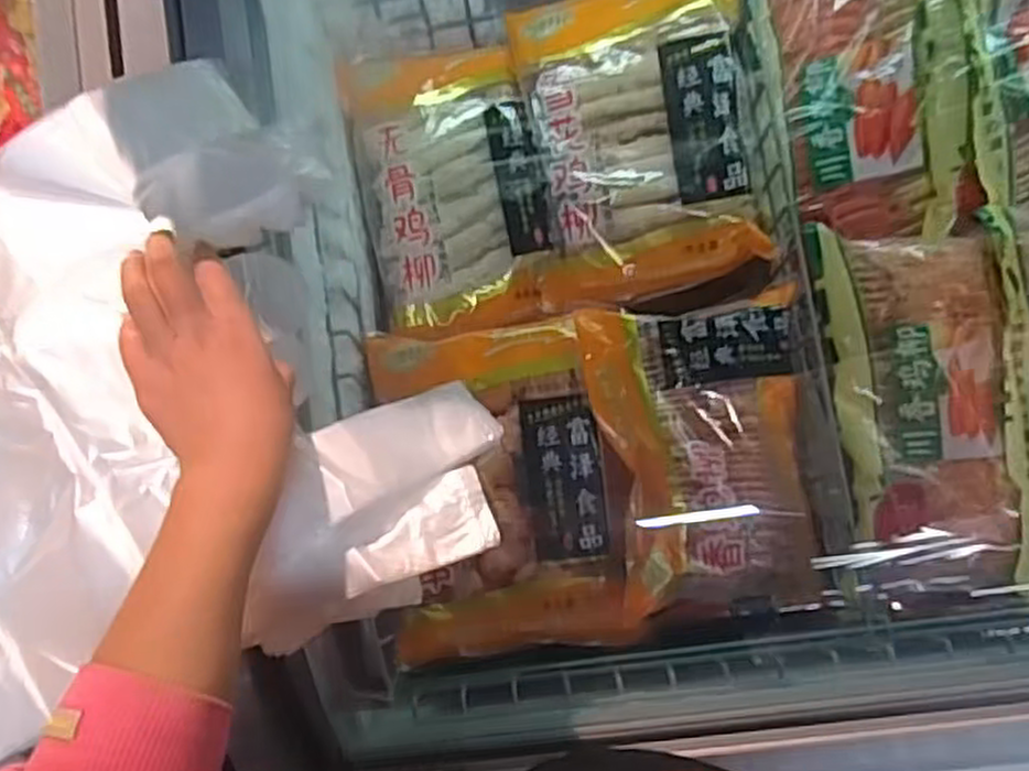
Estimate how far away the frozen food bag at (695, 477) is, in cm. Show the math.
Edge pixels: (682, 315), (724, 617)
Real size ≈ 28.3 cm
Apparent size = √((724 − 682)² + (617 − 315)²) = 305 px
Focal length ≈ 840 px
Distance from the camera = focal length × real size / apparent size = 840 × 28.3 / 305 = 77.9 cm
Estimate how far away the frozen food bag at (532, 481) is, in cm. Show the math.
Edge pixels: (514, 325), (550, 647)
Real size ≈ 30.2 cm
Apparent size = √((550 − 514)² + (647 − 325)²) = 324 px
Distance from the camera = focal length × real size / apparent size = 840 × 30.2 / 324 = 78.3 cm
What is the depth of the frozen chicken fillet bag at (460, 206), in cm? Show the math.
Edge pixels: (428, 54), (481, 327)
Real size ≈ 28.3 cm
Apparent size = √((481 − 428)² + (327 − 54)²) = 278 px
Distance from the camera = focal length × real size / apparent size = 840 × 28.3 / 278 = 85.5 cm
